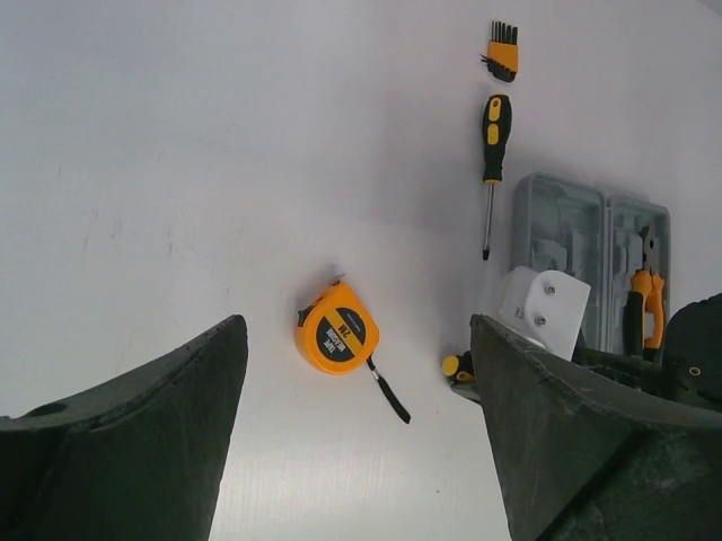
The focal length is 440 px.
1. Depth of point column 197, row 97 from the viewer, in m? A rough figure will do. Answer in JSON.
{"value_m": 0.31}
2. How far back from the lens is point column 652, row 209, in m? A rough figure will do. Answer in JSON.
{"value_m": 0.52}
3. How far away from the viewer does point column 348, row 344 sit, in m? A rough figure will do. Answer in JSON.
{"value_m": 0.33}
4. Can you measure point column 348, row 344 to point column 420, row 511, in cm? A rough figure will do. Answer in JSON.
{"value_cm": 17}
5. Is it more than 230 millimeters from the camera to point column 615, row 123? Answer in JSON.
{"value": true}
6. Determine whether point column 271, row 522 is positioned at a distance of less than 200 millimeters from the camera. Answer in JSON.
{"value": false}
